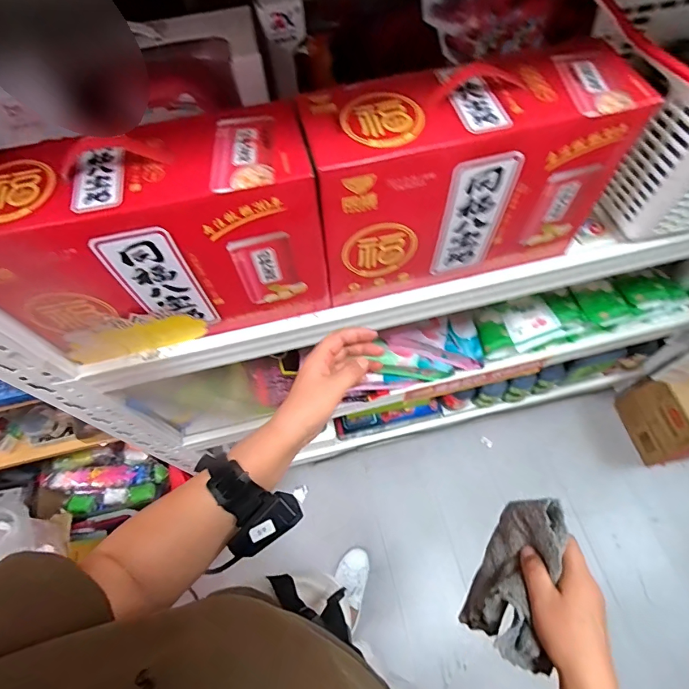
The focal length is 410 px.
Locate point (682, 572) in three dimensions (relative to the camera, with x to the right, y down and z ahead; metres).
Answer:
(0.946, 0.637, 1.149)

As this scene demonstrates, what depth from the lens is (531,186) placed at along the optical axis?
47.0cm

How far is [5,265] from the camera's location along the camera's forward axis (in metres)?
0.404

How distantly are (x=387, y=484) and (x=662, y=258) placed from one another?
0.942 metres

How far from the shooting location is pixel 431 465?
1.306 metres

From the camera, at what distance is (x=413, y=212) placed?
0.468m

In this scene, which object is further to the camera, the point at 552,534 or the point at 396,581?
the point at 396,581

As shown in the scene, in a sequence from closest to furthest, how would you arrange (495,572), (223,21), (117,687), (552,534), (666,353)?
1. (117,687)
2. (552,534)
3. (495,572)
4. (223,21)
5. (666,353)

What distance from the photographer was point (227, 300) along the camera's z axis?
1.746 ft

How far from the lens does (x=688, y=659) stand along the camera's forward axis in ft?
3.443

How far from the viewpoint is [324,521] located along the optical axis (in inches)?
49.77

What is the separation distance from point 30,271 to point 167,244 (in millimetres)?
139

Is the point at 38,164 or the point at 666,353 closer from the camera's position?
the point at 38,164

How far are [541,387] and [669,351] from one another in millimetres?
354

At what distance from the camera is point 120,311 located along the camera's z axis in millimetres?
493

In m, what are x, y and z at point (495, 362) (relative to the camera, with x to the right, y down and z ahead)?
(0.338, 0.040, 0.921)

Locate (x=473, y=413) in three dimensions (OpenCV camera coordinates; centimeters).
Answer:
(39.5, 21.1, 126.1)

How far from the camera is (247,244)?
1.466ft

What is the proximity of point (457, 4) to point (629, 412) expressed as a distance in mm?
1244

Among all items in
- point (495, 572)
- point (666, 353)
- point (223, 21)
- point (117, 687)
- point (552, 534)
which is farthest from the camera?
point (666, 353)

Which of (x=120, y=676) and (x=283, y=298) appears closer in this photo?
(x=120, y=676)

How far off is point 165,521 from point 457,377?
2.327 ft

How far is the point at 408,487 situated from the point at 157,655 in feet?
3.771
